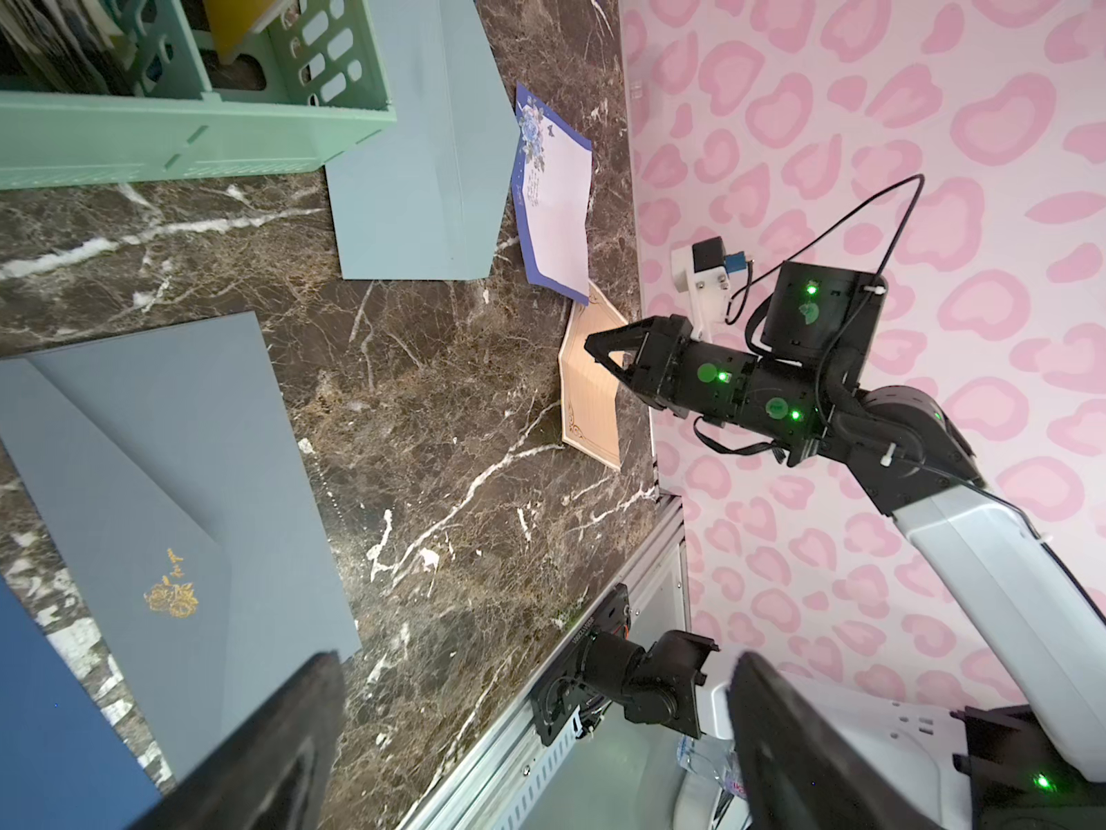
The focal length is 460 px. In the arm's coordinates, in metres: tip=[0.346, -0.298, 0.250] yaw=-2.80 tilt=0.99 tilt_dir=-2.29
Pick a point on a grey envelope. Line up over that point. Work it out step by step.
Grey envelope: at (144, 425)
Where the gripper would land: (168, 507)
Gap right in the picture ≈ -0.008 m
Gap up in the picture ≈ 0.040 m
Picture right, in the arm's axes = (cos(yaw), sin(yaw)) = (cos(-2.80), sin(-2.80)) = (-0.942, -0.335)
Picture up, in the arm's axes = (-sin(yaw), cos(yaw)) = (0.335, -0.942)
Move = gap right × picture right + gap up × picture up = -0.008 × (-0.942, -0.335) + 0.040 × (0.335, -0.942) = (0.021, -0.035) m
New position = tip + move = (0.346, -0.298) + (0.021, -0.035) = (0.367, -0.333) m
Distance to move = √(0.021² + (-0.035)²) = 0.041 m
Already lined up (within 0.02 m)? 0.041 ≥ 0.02, so no
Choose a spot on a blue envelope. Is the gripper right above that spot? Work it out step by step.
Blue envelope: at (416, 188)
Where the gripper would land: (168, 507)
Gap right in the picture ≈ 0.146 m
Gap up in the picture ≈ 0.190 m
Picture right, in the arm's axes = (cos(yaw), sin(yaw)) = (cos(-2.80), sin(-2.80)) = (-0.942, -0.335)
Picture up, in the arm's axes = (-sin(yaw), cos(yaw)) = (0.335, -0.942)
Move = gap right × picture right + gap up × picture up = 0.146 × (-0.942, -0.335) + 0.190 × (0.335, -0.942) = (-0.074, -0.228) m
New position = tip + move = (0.346, -0.298) + (-0.074, -0.228) = (0.272, -0.526) m
Distance to move = √((-0.074)² + (-0.228)²) = 0.240 m
Lined up (within 0.02 m)? 0.240 ≥ 0.02, so no
